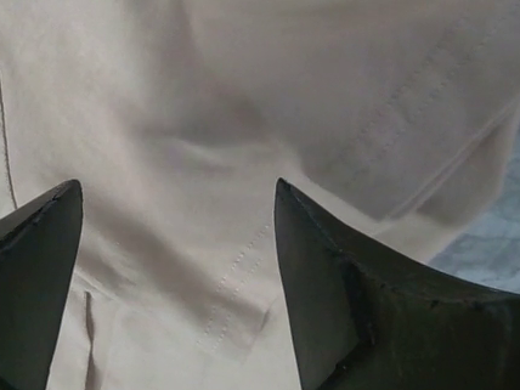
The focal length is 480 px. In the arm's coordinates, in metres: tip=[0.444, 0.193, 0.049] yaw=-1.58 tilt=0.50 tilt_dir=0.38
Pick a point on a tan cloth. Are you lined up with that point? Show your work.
Tan cloth: pixel (174, 27)
Where the gripper would land: (198, 146)
Error right in the image ~ -0.008 m
Error up in the image ~ 0.045 m
Image right, in the arm's axes = (cos(yaw), sin(yaw)) = (cos(-1.58), sin(-1.58)) = (-0.009, -1.000)
Image up, in the arm's axes = (-sin(yaw), cos(yaw)) = (1.000, -0.009)
Move = error right * image right + error up * image up = -0.008 * (-0.009, -1.000) + 0.045 * (1.000, -0.009) = (0.045, 0.008) m
Goal = tip + move = (0.444, 0.193) + (0.045, 0.008) = (0.489, 0.201) m
Length of the move = sqrt(0.045**2 + 0.008**2) = 0.046 m
Lined up (within 0.02 m)? 0.046 >= 0.02, so no
